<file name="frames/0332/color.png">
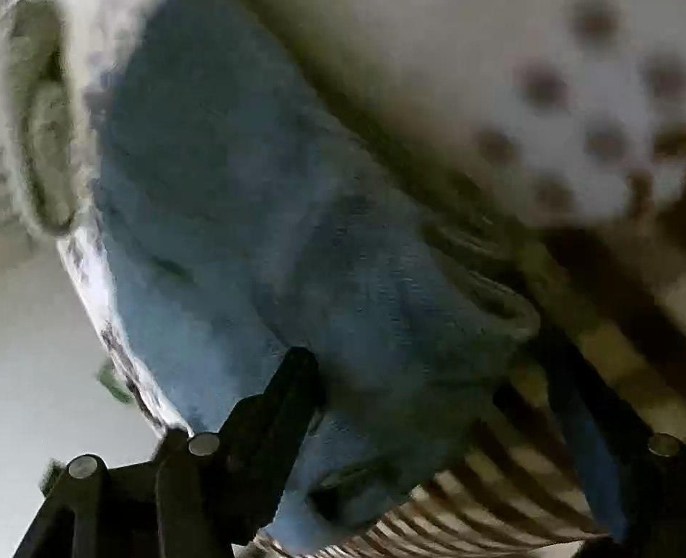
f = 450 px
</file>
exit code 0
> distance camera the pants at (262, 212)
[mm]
132mm
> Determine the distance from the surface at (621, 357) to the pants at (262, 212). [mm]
110mm
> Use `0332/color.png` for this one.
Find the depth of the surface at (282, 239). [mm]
129mm
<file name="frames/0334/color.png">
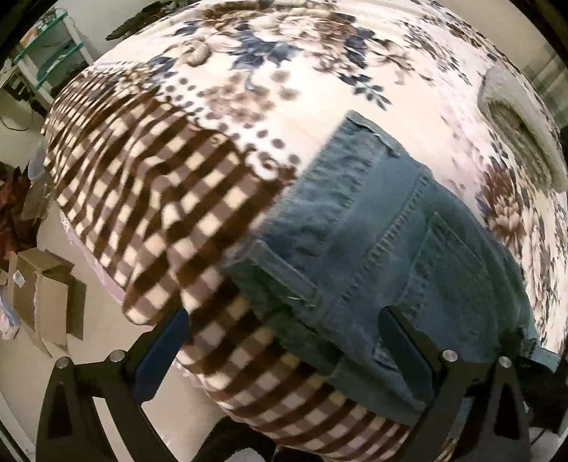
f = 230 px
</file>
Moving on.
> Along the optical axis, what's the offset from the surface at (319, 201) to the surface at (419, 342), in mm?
-94mm
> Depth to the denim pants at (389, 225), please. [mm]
170mm
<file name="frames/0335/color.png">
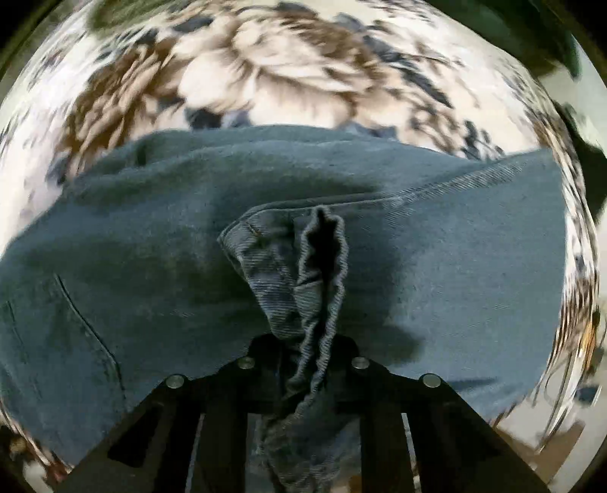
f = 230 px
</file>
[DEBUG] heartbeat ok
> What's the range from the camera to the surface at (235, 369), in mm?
74mm
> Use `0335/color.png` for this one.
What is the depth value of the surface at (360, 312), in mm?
109mm
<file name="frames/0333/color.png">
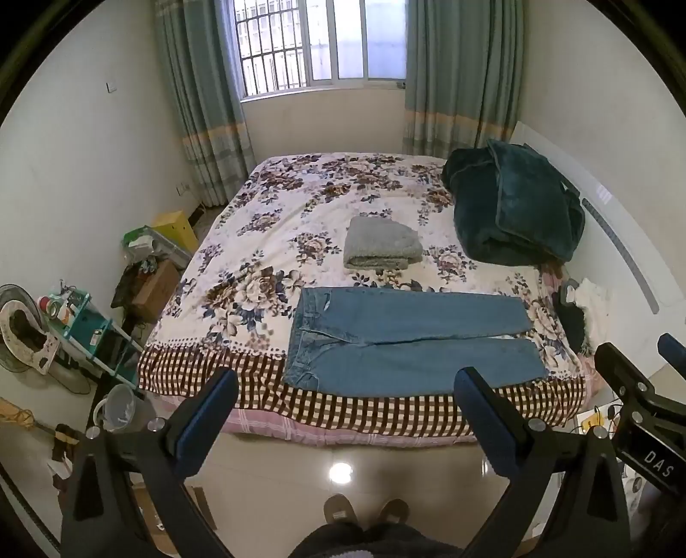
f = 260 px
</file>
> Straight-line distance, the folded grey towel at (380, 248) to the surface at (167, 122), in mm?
2116mm
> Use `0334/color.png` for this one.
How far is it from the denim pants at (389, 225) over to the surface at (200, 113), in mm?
217mm
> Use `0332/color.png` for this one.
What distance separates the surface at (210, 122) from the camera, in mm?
138mm
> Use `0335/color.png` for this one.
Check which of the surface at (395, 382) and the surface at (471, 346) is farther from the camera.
the surface at (471, 346)
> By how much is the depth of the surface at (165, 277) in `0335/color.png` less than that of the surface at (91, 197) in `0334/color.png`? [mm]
86mm
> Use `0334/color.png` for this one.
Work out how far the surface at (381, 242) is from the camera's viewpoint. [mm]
167mm
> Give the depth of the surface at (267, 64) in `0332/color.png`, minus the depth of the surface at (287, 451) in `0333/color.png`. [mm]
-829mm
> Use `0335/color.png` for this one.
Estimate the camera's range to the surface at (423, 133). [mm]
182mm
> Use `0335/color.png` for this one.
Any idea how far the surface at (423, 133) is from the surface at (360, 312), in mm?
188mm
